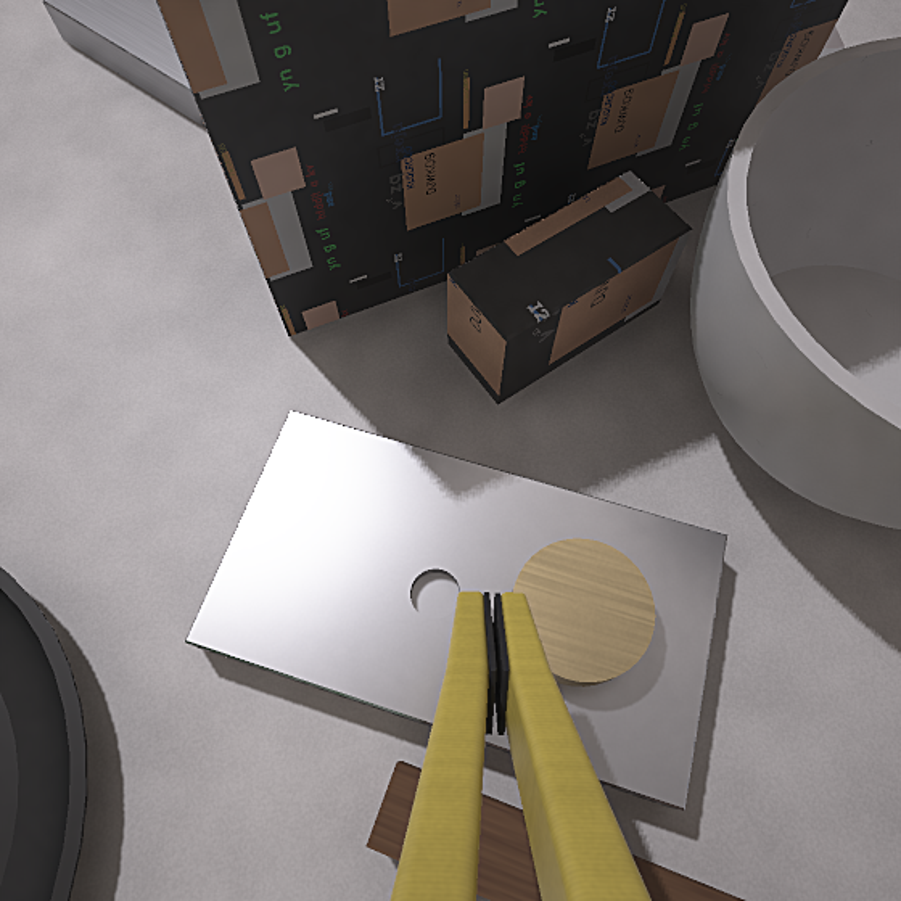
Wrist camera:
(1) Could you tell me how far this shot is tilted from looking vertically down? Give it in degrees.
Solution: 24 deg
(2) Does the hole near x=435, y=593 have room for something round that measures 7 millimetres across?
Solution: yes
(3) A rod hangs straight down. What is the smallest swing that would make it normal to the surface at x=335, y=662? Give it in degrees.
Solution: 0 deg
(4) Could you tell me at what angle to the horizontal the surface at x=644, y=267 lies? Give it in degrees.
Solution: 89 deg
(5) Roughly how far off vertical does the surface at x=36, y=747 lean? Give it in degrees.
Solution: 73 deg
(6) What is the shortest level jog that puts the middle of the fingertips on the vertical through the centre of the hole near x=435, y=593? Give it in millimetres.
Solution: 17 millimetres
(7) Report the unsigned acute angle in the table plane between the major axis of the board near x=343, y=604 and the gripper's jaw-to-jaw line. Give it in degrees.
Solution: 16 deg
